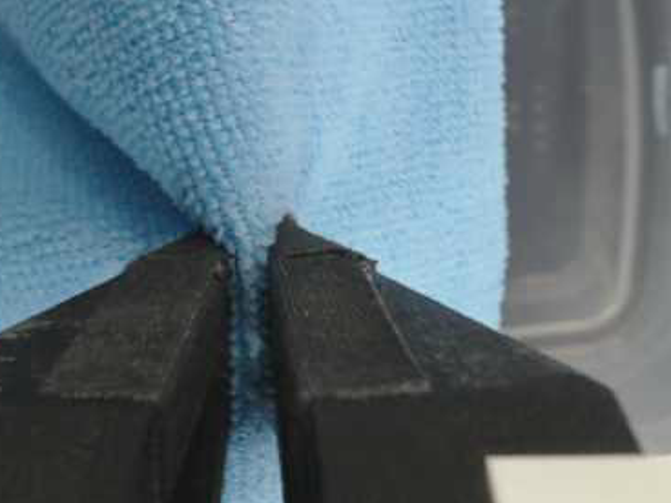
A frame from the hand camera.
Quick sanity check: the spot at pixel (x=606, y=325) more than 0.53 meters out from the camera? Nope.
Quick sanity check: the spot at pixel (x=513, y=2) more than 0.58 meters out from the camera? Nope.
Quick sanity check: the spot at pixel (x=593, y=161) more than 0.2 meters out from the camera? Yep.
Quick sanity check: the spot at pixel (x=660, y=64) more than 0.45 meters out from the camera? Nope.
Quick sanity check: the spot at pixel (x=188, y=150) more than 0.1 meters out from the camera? Yep.
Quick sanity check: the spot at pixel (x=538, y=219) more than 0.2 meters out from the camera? Yep.
